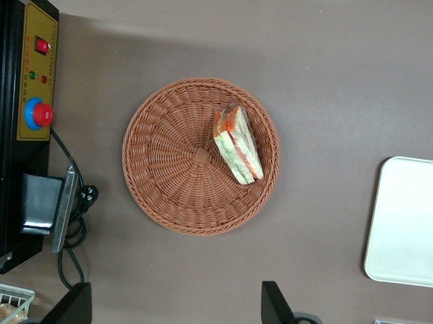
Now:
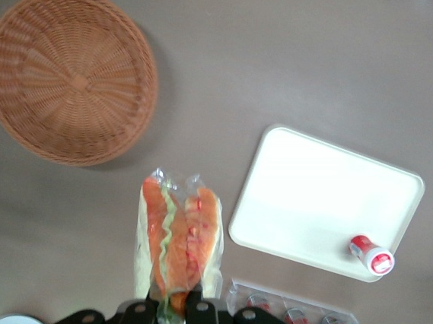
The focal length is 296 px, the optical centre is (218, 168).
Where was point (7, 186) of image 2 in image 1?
[145, 264]
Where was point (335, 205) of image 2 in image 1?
out of view
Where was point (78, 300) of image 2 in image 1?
out of view
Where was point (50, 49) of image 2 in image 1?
[171, 132]
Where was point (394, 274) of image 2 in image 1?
out of view
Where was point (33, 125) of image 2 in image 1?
[165, 203]
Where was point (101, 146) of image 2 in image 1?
[230, 211]
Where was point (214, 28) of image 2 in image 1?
[314, 79]
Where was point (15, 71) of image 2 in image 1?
[143, 157]
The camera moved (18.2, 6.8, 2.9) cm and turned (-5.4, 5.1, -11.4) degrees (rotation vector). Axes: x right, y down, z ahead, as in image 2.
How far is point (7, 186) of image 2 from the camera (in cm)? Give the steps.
Match in image 1: (145, 264)
Lens distortion: small
Corrected for the turn = (145, 264) rotated by (5.4, -5.1, 11.4) degrees = (103, 218)
Disparity in x = 103 − 7 = 96 px
Pixels from centre = 103 − 218 = -115 px
Depth = (focal length × move right − pixels from centre × move ahead) / disparity = (296 × 18.2 − (-115) × 2.9) / 96 = (5387.2 − (-333.5)) / 96 = 5720.7 / 96 = 59.6 cm
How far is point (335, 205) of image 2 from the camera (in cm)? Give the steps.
Match in image 1: out of view, so can't triangulate
Depth ≈ 63.6 cm
